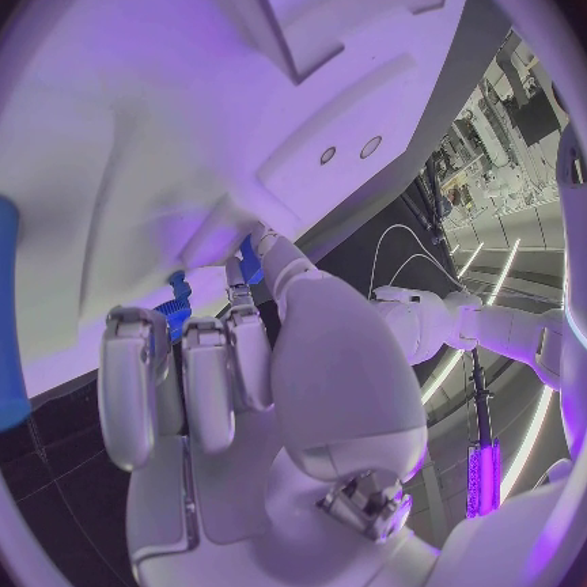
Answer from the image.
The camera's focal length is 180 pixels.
What depth does the camera see the spot at pixel (311, 122) at (m)? Roughly is fine. Digits only.
0.08

I'd like the distance from the camera to the spot at pixel (337, 116). Report lengths in m. Roughly is fine. Digits only.
0.08

How far is the spot at pixel (431, 209) beyond the spot at pixel (150, 141) as seen from the camera (m)? Roughly is fine. Digits only.
0.52

